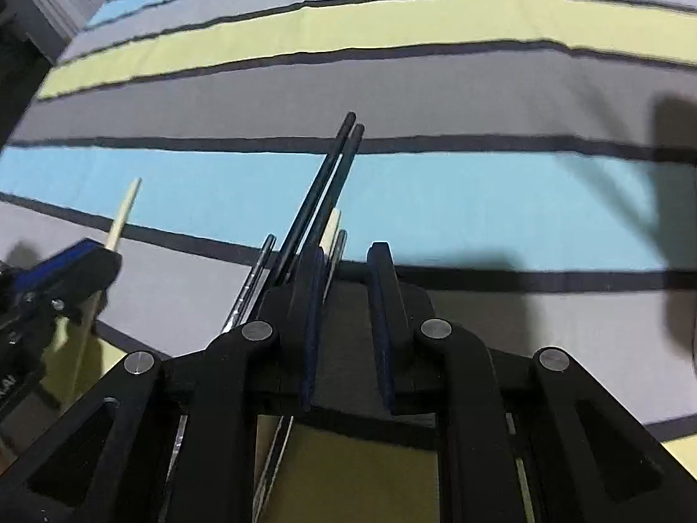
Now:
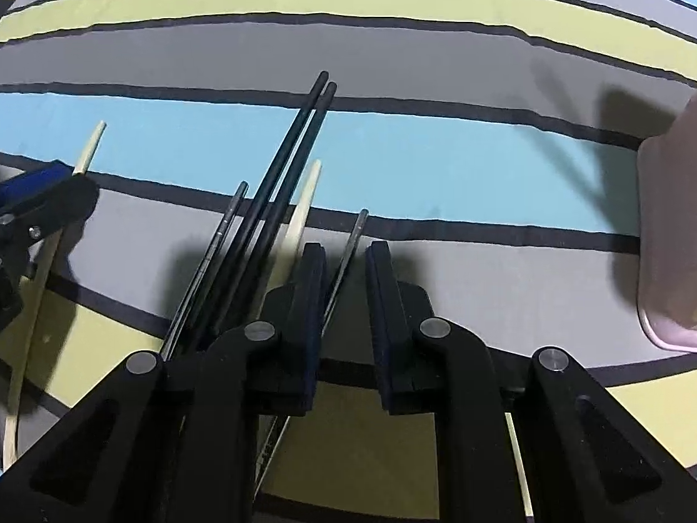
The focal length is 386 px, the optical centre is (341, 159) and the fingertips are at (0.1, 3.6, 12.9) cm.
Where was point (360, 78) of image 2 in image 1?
[389, 117]
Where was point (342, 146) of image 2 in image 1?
[371, 193]
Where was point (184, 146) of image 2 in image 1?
[215, 198]
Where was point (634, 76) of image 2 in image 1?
[688, 78]
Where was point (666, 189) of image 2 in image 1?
out of view
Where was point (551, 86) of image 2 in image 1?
[596, 102]
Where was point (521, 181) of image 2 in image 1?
[563, 219]
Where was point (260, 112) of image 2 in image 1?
[289, 160]
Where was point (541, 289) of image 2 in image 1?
[582, 343]
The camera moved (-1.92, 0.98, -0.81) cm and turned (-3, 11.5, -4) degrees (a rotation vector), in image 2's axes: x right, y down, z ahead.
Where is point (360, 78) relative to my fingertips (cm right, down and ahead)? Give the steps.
In image 1: (389, 117)
Lens distortion: small
With the camera's turn undone = (389, 117) rotated by (3, -11.5, 4) degrees = (315, 97)
Parallax in x = 315 - 360 = -45 px
Pixels from centre = 315 - 341 = -26 px
Depth = (focal length * move right - pixels from centre * move ahead) / parallax = (386 * (-1.92) - (-26) * (-0.81)) / (-45) = (-741.12 - 21.06) / (-45) = -762.18 / (-45) = 16.9 cm
Right of the camera = (x - centre x) * depth / focal length = (360 - 341) * 16.9 / 386 = 0.8 cm
Down from the camera = (y - centre y) * depth / focal length = (78 - 159) * 16.9 / 386 = -3.5 cm
From the fingertips = (right, down, depth) - fingertips = (0.8, -3.5, 16.9) - (0.1, 3.6, 12.9) = (0.7, -7.1, 4.0) cm
Between the fingers? no
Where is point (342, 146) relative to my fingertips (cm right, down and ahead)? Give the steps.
In image 1: (371, 193)
Lens distortion: small
With the camera's turn undone = (371, 193) rotated by (3, -11.5, 4) degrees = (292, 172)
Parallax in x = 292 - 342 = -50 px
Pixels from centre = 292 - 341 = -49 px
Depth = (focal length * move right - pixels from centre * move ahead) / parallax = (386 * (-1.92) - (-49) * (-0.81)) / (-50) = (-741.12 - 39.69) / (-50) = -780.81 / (-50) = 15.6 cm
Right of the camera = (x - centre x) * depth / focal length = (342 - 341) * 15.6 / 386 = 0.0 cm
Down from the camera = (y - centre y) * depth / focal length = (146 - 159) * 15.6 / 386 = -0.5 cm
From the fingertips = (right, down, depth) - fingertips = (0.0, -0.5, 15.6) - (0.1, 3.6, 12.9) = (-0.1, -4.1, 2.7) cm
Between the fingers? no
